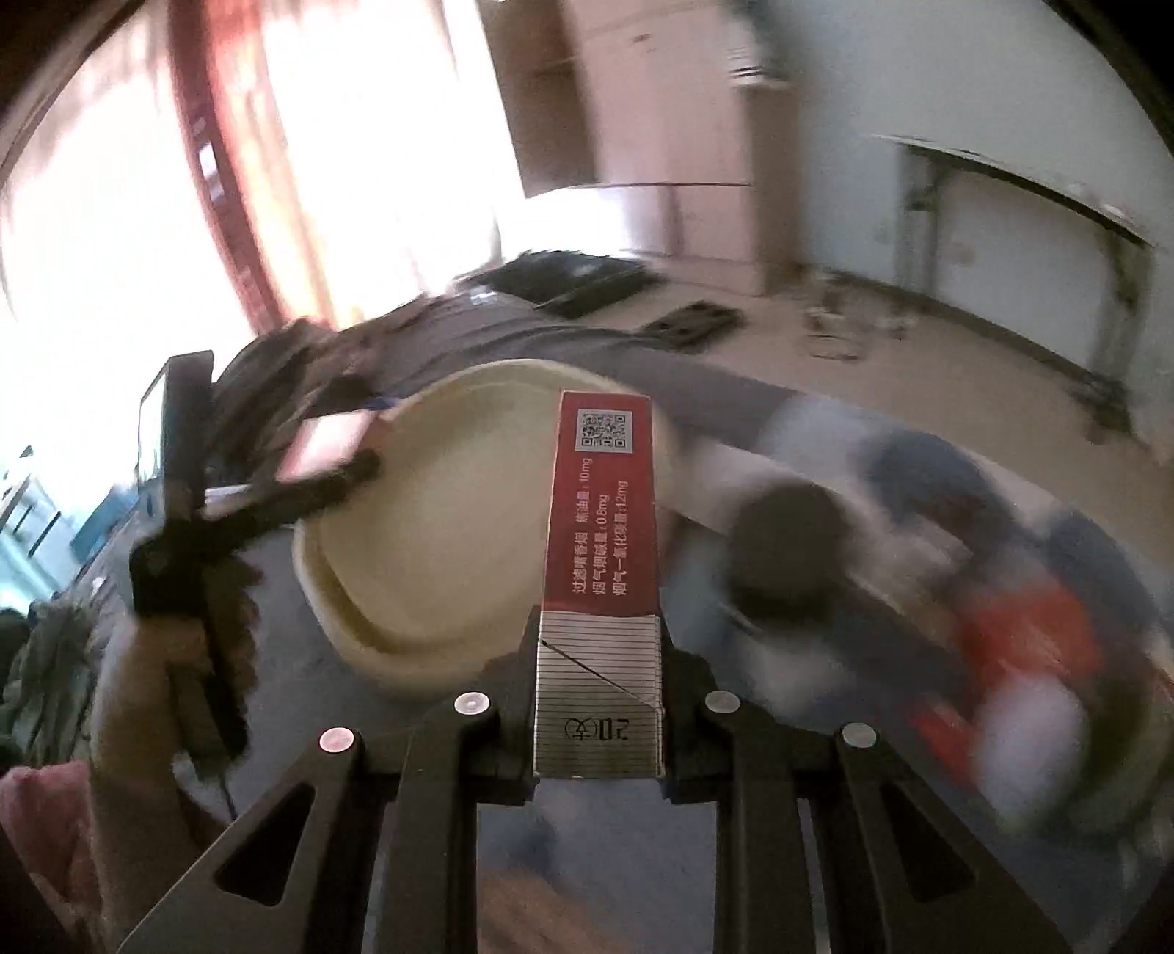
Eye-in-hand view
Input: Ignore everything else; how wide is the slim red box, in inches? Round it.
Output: about 1 in
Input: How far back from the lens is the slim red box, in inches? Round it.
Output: about 3 in
